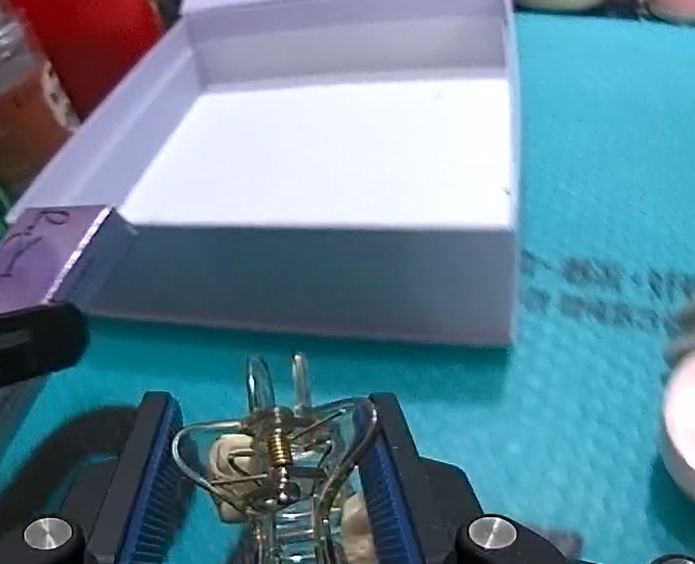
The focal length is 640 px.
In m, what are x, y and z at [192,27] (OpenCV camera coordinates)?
(-0.104, -0.174, 0.406)

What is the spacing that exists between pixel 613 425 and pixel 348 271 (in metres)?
0.112

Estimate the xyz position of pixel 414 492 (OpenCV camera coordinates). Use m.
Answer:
(0.010, 0.029, 0.086)

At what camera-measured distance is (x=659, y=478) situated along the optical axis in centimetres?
19.1

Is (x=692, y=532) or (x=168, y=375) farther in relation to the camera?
(x=168, y=375)

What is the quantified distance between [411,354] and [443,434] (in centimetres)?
3.9

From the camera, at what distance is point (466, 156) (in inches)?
12.85

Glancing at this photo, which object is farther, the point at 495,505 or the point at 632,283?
the point at 632,283

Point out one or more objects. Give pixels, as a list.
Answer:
- gold wire hair clip [289, 498]

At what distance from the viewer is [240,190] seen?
340 millimetres

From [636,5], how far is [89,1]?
42.0 centimetres

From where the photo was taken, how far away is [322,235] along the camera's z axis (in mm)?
224

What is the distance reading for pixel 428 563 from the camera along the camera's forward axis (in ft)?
0.236

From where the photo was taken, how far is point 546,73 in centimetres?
37.1

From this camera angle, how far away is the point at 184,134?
39.4 centimetres

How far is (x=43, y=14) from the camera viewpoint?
36.1 centimetres

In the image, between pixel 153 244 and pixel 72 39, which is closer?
pixel 153 244

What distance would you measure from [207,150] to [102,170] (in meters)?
0.071
